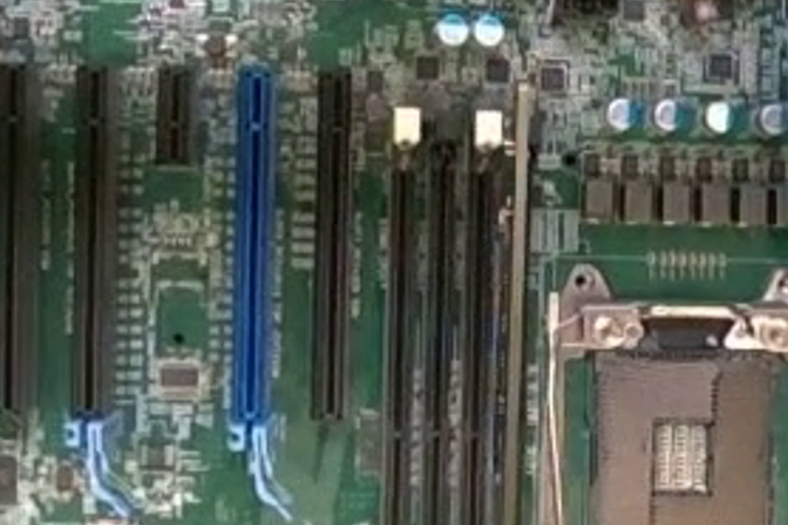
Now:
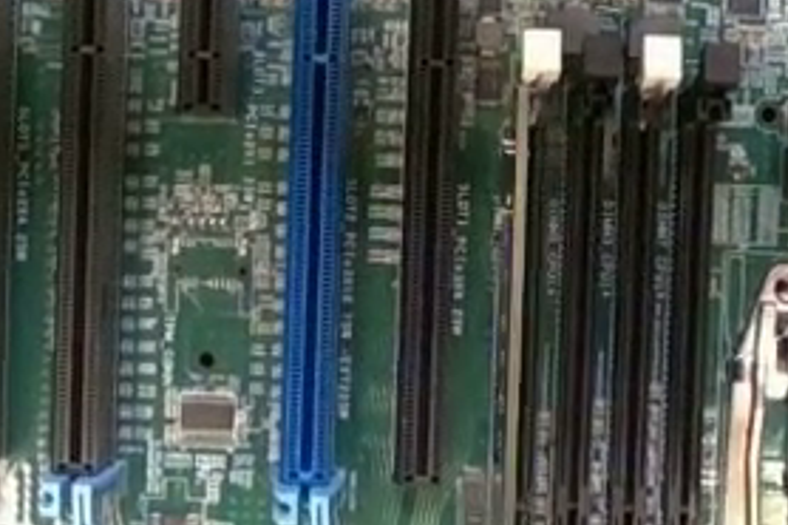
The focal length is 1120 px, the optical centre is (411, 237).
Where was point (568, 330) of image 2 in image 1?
[432, 312]
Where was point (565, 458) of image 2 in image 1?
[431, 401]
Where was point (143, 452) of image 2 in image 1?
[133, 403]
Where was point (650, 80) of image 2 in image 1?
[481, 141]
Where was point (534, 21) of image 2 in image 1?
[404, 98]
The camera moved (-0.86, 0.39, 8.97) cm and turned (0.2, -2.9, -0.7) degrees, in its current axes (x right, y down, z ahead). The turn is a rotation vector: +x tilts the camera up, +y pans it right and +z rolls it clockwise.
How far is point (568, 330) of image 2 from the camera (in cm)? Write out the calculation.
Match in image 1: (432, 312)
Lens distortion: small
Without the rotation = (432, 312) rotated by (-0.2, 2.9, 0.7) degrees = (488, 317)
Disparity in x = 488 - 568 = -80 px
Pixels from centre = 488 - 411 = 77 px
Depth = (focal length * move right - pixels from centre * move ahead) / disparity = (1120 * (-0.86) - 77 * 8.97) / (-80) = (-963.2 - 690.69) / (-80) = -1653.89 / (-80) = 20.7 cm
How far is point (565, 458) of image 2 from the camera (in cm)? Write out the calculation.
Match in image 1: (431, 401)
Lens distortion: small
Without the rotation = (431, 401) rotated by (-0.2, 2.9, 0.7) degrees = (486, 406)
Disparity in x = 486 - 565 = -79 px
Pixels from centre = 486 - 411 = 75 px
Depth = (focal length * move right - pixels from centre * move ahead) / disparity = (1120 * (-0.86) - 75 * 8.97) / (-79) = (-963.2 - 672.75) / (-79) = -1635.95 / (-79) = 20.7 cm
